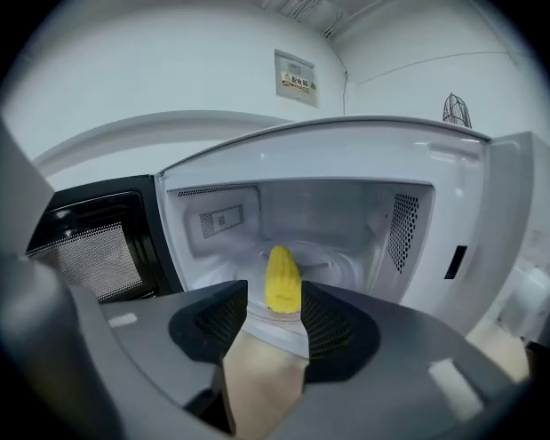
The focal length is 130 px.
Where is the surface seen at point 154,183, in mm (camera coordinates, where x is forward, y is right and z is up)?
(161, -185, 55)

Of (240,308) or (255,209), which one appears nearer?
(240,308)

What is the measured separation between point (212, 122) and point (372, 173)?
1154mm

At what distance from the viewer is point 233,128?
89.8cm

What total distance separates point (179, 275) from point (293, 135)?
27.7cm

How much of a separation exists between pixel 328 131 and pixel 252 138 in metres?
0.049

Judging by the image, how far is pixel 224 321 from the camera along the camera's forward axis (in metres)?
0.070

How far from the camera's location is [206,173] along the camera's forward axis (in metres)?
0.115

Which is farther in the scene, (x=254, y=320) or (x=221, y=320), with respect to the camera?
(x=254, y=320)

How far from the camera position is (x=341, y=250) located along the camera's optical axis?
316mm

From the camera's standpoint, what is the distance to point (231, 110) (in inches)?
28.68

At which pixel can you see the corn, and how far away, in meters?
[282, 277], 0.164 meters

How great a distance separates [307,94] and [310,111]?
18.7 cm

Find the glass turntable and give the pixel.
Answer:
[325,260]

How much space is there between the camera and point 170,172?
0.152m

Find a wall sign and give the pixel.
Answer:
(297, 78)

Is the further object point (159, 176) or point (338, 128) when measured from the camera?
point (159, 176)

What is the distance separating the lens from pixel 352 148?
60 millimetres

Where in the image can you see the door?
(88, 253)

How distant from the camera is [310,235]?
1.226 ft

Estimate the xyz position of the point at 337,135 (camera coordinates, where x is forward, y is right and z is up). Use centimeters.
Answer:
(6.1, 3.3, 4.5)

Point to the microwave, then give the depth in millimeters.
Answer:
(302, 155), 73 millimeters
